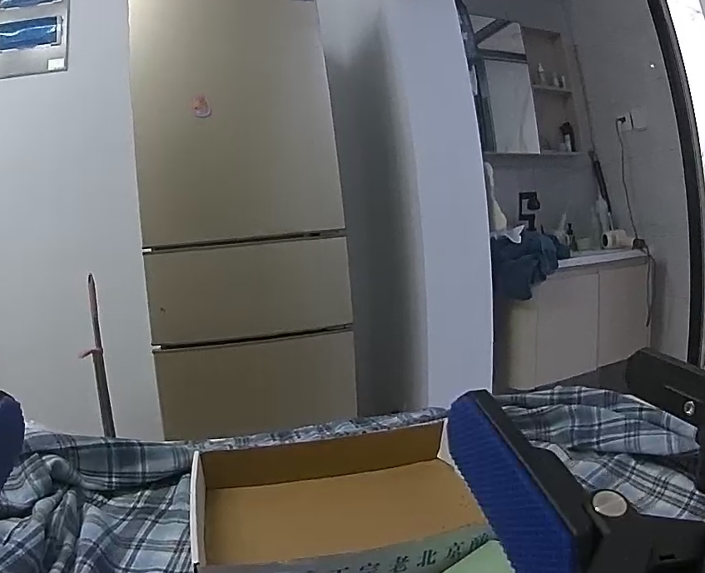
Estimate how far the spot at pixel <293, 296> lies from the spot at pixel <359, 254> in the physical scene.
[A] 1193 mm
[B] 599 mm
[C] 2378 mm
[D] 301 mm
[B]
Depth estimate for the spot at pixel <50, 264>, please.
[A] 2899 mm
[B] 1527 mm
[B]
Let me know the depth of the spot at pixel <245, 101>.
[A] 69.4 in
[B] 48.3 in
[B]
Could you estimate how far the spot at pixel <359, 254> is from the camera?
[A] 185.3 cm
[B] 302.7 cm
[A]
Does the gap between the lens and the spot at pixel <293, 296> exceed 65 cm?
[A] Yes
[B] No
[A]
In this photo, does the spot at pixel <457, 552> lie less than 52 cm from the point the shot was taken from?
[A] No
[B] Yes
[B]
